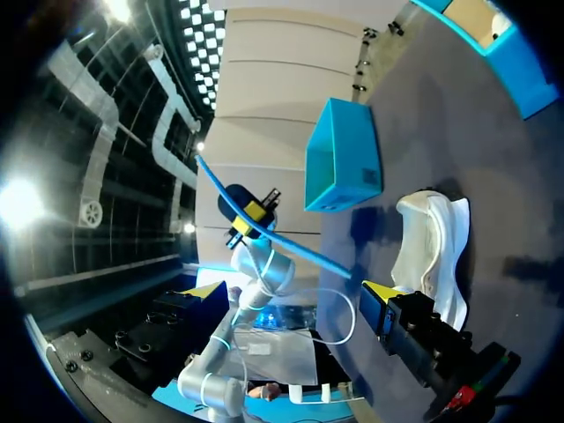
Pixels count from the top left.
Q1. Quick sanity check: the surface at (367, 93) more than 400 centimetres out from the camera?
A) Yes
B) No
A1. B) No

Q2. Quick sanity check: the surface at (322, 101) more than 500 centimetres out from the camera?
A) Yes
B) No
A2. B) No

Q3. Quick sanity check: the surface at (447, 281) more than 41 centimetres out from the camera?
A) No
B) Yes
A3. A) No

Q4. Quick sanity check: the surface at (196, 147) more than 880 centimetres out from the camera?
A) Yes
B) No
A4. B) No

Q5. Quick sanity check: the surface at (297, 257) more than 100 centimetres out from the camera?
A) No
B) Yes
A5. B) Yes

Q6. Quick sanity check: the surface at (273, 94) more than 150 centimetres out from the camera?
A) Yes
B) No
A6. A) Yes

